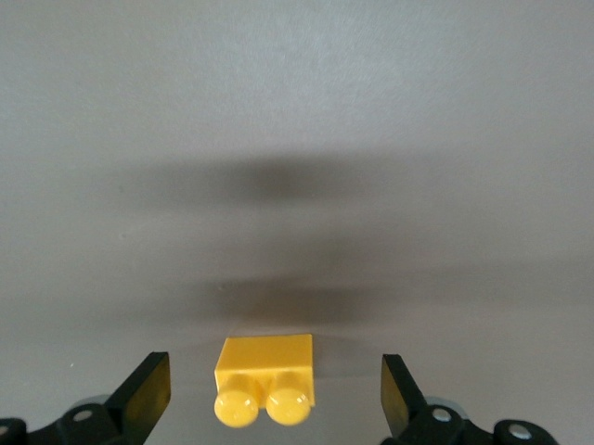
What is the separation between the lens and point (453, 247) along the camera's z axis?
24.1 centimetres

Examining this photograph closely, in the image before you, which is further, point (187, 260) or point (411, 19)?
point (187, 260)

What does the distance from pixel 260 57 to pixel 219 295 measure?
0.156m

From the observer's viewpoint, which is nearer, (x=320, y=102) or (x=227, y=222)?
(x=320, y=102)

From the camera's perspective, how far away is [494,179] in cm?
22.7

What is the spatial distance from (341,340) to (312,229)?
3.48 inches

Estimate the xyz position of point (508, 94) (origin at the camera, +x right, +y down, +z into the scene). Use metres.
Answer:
(0.124, -0.079, 0.212)

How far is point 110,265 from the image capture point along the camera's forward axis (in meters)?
0.246

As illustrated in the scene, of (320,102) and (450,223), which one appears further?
(450,223)

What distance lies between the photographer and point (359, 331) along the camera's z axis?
0.260 metres

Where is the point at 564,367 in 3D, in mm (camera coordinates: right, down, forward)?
(200, 106, 269)

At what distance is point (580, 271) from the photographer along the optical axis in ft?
0.805

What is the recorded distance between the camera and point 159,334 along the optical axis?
26.2 cm

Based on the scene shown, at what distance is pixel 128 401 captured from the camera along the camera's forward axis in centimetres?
11.5

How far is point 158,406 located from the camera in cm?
13.8

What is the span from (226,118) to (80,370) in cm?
22.1

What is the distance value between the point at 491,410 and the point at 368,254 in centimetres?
16.9
